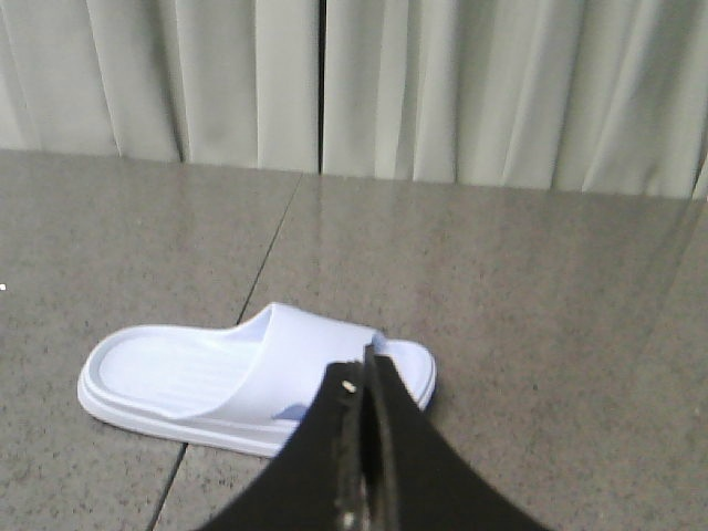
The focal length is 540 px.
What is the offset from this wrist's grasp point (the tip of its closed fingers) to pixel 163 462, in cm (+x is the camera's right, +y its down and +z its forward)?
(-11.7, 9.6, 21.9)

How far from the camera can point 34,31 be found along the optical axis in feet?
2.344

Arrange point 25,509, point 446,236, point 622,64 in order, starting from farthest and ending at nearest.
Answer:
point 622,64 > point 446,236 > point 25,509

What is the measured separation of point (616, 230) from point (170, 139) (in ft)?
1.972

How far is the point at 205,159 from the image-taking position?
2.591ft

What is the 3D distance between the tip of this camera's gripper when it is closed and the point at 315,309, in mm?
371

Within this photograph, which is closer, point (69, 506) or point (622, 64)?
point (69, 506)

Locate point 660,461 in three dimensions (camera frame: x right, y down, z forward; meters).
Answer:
(0.202, 0.136, 0.357)

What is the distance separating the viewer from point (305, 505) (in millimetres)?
66

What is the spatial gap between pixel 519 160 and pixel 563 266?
0.695ft

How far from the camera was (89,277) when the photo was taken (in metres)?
0.510

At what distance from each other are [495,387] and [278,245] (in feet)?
0.913

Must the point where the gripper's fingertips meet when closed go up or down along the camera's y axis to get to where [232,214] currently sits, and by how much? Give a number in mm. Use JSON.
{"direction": "up", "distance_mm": 78}

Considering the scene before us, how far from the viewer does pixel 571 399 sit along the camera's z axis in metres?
0.403

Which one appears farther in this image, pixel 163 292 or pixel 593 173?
pixel 593 173

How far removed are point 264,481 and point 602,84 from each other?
741mm

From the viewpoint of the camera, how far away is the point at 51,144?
2.600ft

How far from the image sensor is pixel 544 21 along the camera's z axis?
2.113 feet

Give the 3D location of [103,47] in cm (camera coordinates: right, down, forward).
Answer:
(-32.0, -26.6, 71.1)

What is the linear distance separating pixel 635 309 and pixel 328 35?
0.473 metres

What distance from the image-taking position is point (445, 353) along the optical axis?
0.442m

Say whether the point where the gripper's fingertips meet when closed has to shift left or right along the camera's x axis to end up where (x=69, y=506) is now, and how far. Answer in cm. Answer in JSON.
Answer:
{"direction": "left", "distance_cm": 16.1}

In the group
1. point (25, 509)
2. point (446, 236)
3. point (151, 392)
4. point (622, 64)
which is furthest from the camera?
point (622, 64)

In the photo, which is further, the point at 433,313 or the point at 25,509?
the point at 433,313

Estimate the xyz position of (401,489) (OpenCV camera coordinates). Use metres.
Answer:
(0.006, 0.030, 0.069)

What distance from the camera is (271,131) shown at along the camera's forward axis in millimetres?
761

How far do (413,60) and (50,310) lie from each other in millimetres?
497
